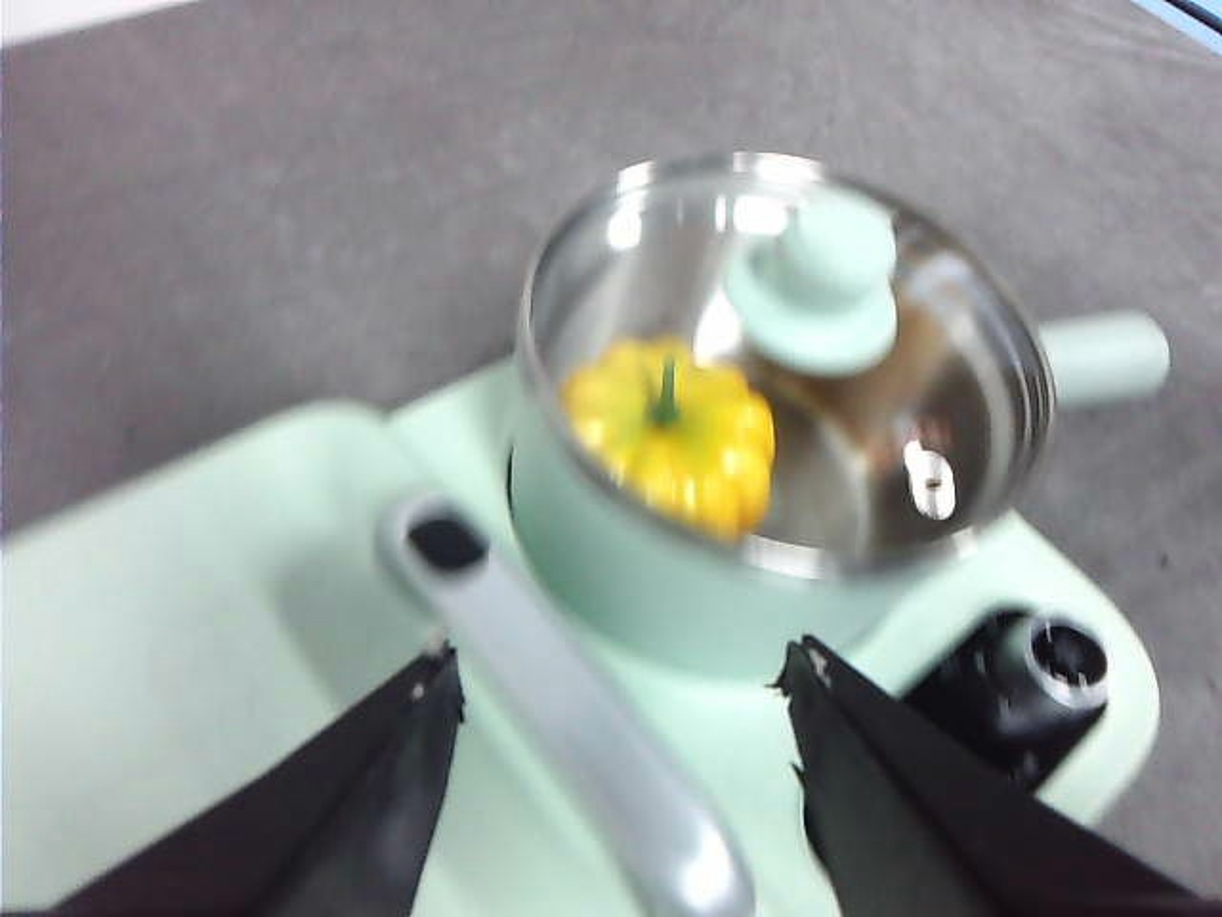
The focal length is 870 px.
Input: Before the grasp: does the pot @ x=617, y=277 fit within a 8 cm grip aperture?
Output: no
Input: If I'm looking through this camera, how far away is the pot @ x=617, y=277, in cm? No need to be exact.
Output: approximately 30 cm
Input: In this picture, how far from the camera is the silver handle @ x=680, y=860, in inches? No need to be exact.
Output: approximately 8 in
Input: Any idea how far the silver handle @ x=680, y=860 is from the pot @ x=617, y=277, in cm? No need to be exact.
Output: approximately 18 cm
